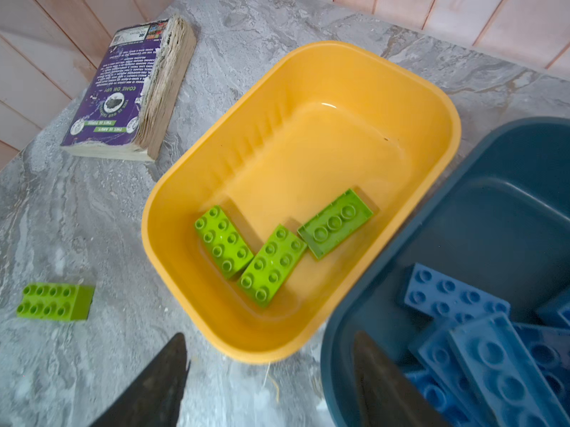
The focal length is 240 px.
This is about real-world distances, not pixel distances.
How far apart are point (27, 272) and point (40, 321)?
6.2cm

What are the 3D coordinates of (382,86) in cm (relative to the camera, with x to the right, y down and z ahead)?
(8.7, -10.8, 22.0)

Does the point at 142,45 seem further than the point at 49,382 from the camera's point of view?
Yes

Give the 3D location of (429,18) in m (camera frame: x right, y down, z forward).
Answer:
(0.184, -0.235, 0.316)

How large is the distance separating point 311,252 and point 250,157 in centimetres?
11.6

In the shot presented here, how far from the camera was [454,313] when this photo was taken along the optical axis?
18.4 cm

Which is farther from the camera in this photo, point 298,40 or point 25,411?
point 298,40

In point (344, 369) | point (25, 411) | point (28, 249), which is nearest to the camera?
point (344, 369)

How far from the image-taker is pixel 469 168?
0.170m

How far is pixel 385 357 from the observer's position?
3.11 inches

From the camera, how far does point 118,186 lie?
0.277 metres

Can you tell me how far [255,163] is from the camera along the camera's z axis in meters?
0.262

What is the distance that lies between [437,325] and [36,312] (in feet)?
1.129

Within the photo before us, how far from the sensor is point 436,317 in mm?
178

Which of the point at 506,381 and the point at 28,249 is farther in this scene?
the point at 28,249

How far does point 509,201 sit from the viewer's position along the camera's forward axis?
22.1 centimetres

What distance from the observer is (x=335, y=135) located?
0.262 metres

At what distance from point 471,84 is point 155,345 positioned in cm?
40.6

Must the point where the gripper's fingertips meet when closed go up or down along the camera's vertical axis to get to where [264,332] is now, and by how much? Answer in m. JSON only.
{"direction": "down", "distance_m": 0.041}

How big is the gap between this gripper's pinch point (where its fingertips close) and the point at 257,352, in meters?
0.063

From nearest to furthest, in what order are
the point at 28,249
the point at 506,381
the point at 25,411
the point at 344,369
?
the point at 506,381 < the point at 344,369 < the point at 25,411 < the point at 28,249

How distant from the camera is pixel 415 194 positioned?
0.551ft

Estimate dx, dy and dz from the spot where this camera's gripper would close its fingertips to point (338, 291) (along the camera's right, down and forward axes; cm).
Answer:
(4.1, -0.3, 5.9)

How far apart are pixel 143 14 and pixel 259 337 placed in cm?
55.8

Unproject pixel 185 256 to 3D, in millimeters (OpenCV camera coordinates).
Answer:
(-91, 36, 210)

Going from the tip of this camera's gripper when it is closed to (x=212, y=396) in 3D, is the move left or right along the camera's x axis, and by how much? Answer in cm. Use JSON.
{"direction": "left", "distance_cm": 5.4}

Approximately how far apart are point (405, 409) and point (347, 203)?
0.566ft
